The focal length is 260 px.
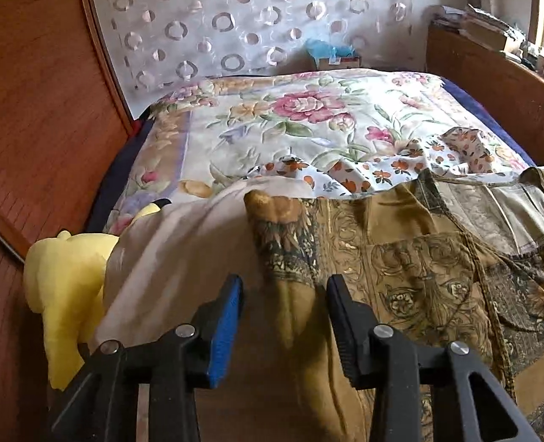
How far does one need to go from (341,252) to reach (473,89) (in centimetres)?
190.1

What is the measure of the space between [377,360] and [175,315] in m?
0.100

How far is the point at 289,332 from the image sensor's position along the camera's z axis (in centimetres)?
9.9

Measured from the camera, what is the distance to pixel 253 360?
0.105 meters

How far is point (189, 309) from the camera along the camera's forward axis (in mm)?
124

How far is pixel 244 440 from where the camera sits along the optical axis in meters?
0.087

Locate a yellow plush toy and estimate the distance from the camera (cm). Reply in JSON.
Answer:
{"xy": [67, 285], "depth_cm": 22.4}

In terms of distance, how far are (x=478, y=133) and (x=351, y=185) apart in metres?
0.502

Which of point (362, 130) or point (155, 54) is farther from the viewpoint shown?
point (155, 54)

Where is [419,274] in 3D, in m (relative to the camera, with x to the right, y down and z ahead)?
(0.095, 0.035, 0.149)

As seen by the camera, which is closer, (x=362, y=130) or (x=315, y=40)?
(x=362, y=130)

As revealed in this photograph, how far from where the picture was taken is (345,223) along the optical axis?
0.166 m

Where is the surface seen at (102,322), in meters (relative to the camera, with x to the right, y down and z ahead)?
(-0.102, 0.060, 0.125)

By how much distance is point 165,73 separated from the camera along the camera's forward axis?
1.540m

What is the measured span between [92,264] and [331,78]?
112.4cm

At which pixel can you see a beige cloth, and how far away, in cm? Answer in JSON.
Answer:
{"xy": [177, 247], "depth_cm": 14.7}

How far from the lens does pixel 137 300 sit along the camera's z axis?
0.131 m

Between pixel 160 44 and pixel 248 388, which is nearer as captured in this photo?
pixel 248 388

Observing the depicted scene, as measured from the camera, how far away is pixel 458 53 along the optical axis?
1.208m

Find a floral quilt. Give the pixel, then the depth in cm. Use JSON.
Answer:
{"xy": [291, 125], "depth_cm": 77.4}
